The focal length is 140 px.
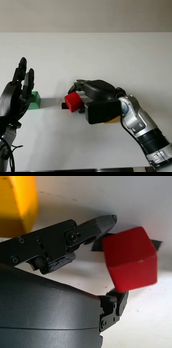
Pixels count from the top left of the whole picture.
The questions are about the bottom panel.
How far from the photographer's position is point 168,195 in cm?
13.2

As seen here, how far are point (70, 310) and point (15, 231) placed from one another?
66mm

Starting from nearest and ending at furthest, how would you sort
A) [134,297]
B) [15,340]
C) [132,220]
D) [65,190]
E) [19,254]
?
[15,340]
[19,254]
[65,190]
[132,220]
[134,297]

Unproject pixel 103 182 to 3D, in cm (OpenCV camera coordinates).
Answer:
(1.5, -7.0, 12.3)

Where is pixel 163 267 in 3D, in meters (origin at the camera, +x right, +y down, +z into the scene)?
(0.117, 0.008, 0.208)

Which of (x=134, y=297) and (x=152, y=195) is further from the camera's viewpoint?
(x=134, y=297)

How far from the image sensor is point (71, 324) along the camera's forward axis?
0.074m

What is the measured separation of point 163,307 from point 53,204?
12.14 inches

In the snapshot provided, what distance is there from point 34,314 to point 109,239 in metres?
0.121

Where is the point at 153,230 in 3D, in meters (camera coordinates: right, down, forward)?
(0.078, -0.036, 0.160)

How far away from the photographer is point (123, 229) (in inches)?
6.20

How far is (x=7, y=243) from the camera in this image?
7.3 cm

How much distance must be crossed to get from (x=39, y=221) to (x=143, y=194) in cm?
10.6

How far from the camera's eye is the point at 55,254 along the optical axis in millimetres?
91

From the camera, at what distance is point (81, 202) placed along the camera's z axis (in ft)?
0.442

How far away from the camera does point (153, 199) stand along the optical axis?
0.442 ft

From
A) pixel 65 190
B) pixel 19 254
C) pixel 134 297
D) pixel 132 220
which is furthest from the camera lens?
pixel 134 297

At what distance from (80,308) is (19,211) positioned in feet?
0.227

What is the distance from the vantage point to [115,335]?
434 millimetres

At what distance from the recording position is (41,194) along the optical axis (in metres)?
0.128

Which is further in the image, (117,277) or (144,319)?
(144,319)

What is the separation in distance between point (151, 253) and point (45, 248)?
91 mm

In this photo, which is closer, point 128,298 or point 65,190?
point 65,190
